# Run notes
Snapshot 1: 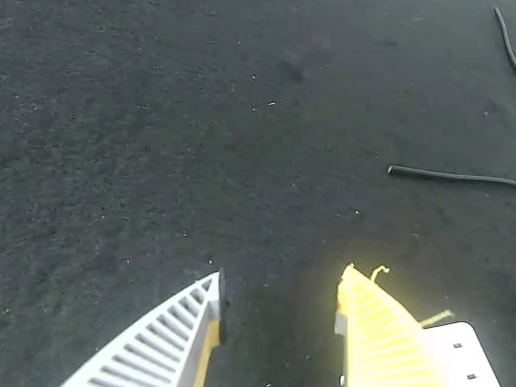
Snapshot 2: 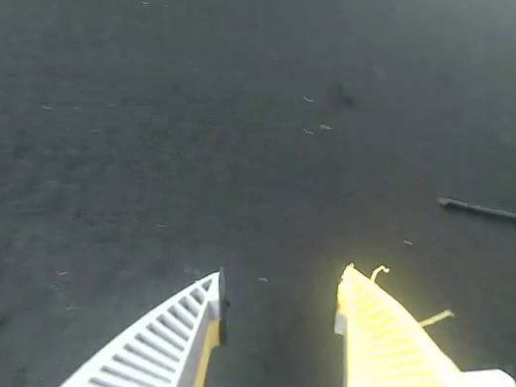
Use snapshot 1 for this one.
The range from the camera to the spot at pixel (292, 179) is 23.3 centimeters.
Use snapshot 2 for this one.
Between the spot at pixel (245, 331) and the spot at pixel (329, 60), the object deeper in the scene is the spot at pixel (329, 60).
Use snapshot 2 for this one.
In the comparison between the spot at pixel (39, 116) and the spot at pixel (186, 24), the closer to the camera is the spot at pixel (39, 116).
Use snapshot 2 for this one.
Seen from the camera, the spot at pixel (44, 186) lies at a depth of 21.2 centimeters.
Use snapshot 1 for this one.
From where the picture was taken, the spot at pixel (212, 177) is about 22.6 centimeters away.
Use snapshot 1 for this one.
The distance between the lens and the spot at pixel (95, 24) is 27.9 centimeters.
